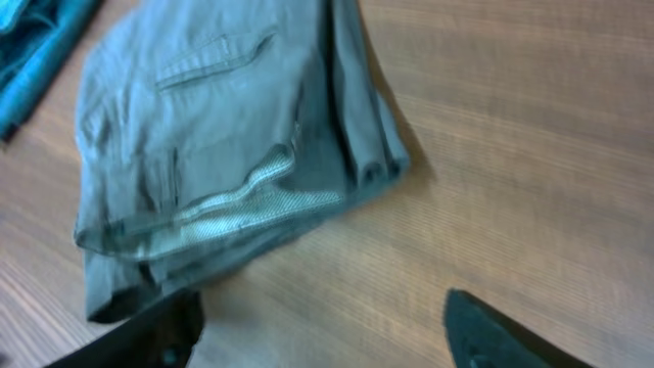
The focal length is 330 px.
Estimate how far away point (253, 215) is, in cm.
23.3
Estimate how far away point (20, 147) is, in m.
0.379
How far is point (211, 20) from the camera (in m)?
0.294
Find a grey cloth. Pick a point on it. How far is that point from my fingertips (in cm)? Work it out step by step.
Where the fingertips would meet: pixel (323, 304), depth ≈ 9.5 cm
Grey cloth: pixel (223, 159), depth ≈ 24.3 cm
Ahead = object depth - fingertip depth = 24.3 - 9.5 = 14.8 cm
Right of the fingertips ≈ -7.4 cm
Down from the fingertips ≈ -5.2 cm
Distance = sqrt(ahead^2 + right^2 + down^2) = sqrt(14.8^2 + (-7.4)^2 + (-5.2)^2) = 17.3 cm
